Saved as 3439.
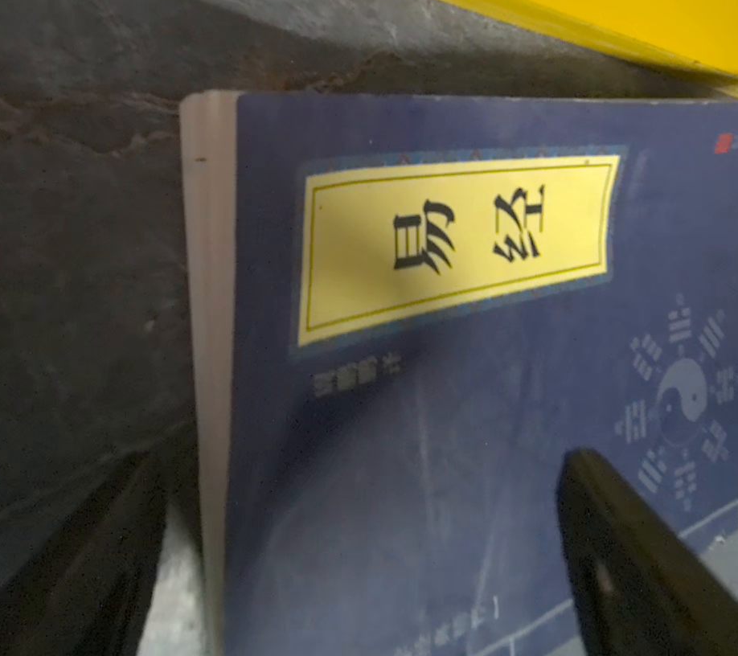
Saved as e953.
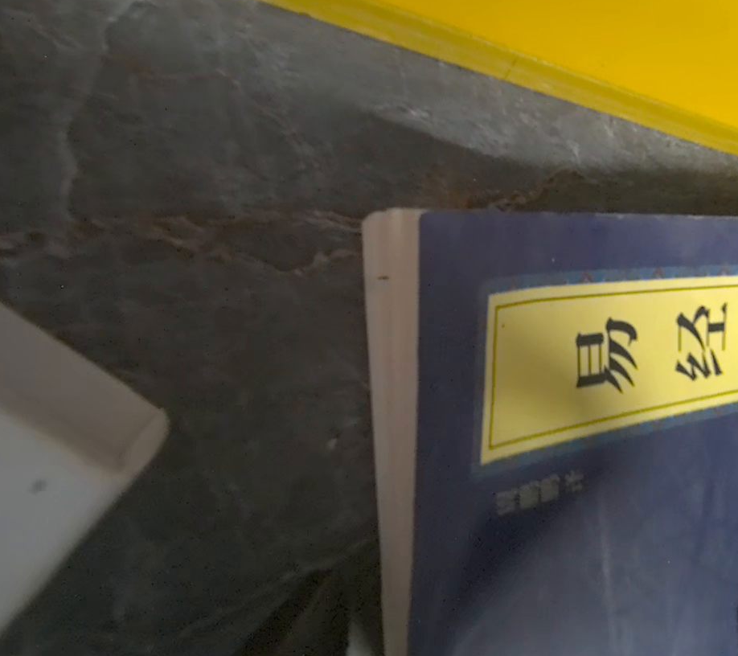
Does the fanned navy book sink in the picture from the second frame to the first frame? no
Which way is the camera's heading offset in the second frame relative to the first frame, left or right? left
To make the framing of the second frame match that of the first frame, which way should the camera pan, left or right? right
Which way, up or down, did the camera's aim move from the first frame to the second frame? up
